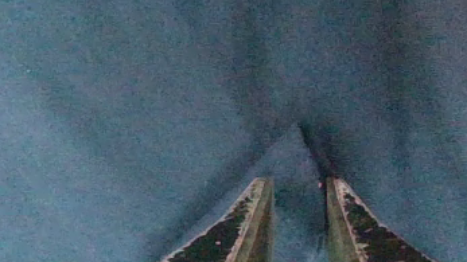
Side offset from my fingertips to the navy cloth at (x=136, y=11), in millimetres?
Left by 47mm

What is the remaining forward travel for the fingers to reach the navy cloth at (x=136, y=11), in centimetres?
~4.2cm

